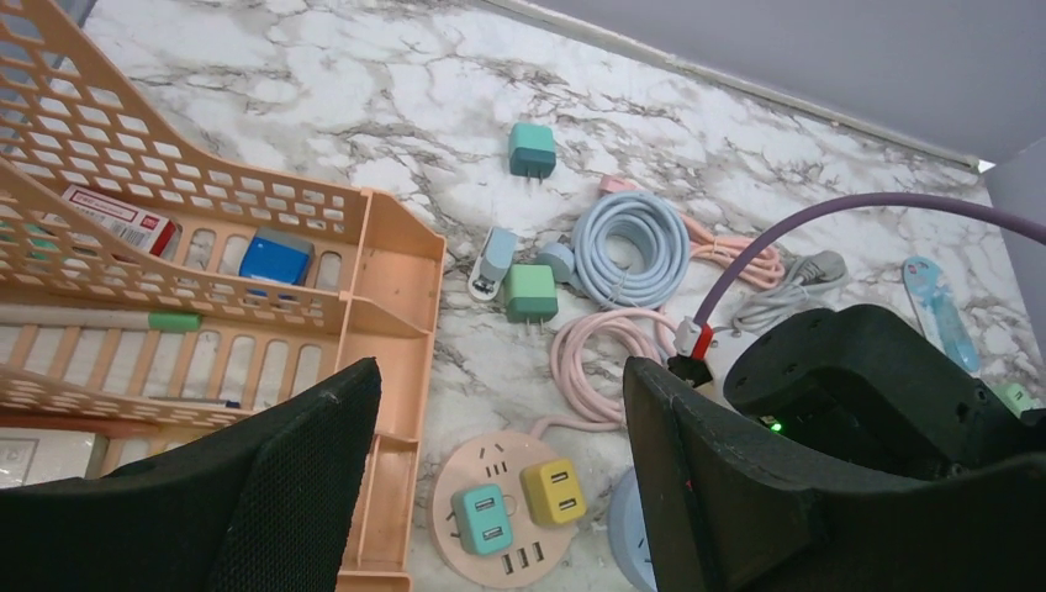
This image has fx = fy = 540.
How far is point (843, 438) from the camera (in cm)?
19.9
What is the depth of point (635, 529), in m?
0.408
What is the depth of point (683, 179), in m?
0.597
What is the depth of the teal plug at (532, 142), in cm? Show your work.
True span ≈ 5.2 cm
Edges: (532, 123), (532, 176)
Span in pixels = 176 - 123 = 53 px
Distance from the camera = focal length × true span / span in pixels = 540 × 5.2 / 53 = 53.0 cm
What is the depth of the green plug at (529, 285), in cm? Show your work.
True span ≈ 4.8 cm
Edges: (529, 265), (529, 321)
Span in pixels = 321 - 265 = 56 px
Distance from the camera = focal length × true span / span in pixels = 540 × 4.8 / 56 = 46.3 cm
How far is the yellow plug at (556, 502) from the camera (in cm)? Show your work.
True span ≈ 4.1 cm
Edges: (544, 463), (563, 524)
Span in pixels = √((563 - 544)² + (524 - 463)²) = 64 px
Distance from the camera = focal length × true span / span in pixels = 540 × 4.1 / 64 = 34.6 cm
